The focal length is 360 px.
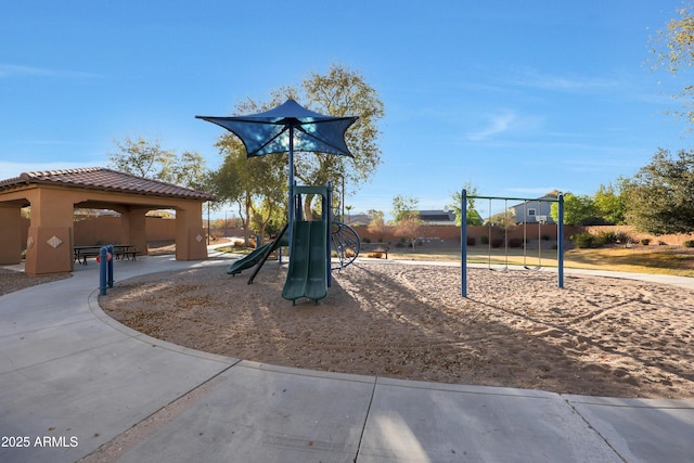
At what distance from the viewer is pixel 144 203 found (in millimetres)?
16078

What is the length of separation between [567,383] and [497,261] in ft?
57.4

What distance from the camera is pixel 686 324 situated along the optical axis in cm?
622

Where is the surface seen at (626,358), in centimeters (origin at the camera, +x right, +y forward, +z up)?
(359, 458, -163)

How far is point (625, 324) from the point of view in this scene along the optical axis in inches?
242

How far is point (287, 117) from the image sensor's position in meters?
9.27

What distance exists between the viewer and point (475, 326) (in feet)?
19.5

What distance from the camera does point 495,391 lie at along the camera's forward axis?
11.5 feet

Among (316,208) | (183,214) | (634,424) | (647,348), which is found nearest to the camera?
(634,424)

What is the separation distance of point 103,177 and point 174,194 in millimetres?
2785

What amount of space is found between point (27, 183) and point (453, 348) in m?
15.0

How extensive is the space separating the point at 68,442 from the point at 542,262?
2273cm

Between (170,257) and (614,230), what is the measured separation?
35.4 meters

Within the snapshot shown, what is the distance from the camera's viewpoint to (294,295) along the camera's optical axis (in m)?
7.27

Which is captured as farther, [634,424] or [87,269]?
[87,269]

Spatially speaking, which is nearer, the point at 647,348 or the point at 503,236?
the point at 647,348

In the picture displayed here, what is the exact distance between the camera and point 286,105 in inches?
401

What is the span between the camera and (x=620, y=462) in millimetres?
2469

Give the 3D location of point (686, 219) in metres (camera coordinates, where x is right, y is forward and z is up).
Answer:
(17.36, 18.17, 0.61)

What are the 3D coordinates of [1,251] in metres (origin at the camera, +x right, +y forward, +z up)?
(-15.68, 16.16, -0.89)

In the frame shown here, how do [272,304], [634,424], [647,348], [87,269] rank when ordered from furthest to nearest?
[87,269]
[272,304]
[647,348]
[634,424]

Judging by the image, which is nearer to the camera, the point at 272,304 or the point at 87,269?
the point at 272,304

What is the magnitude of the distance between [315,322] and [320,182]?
1861 centimetres
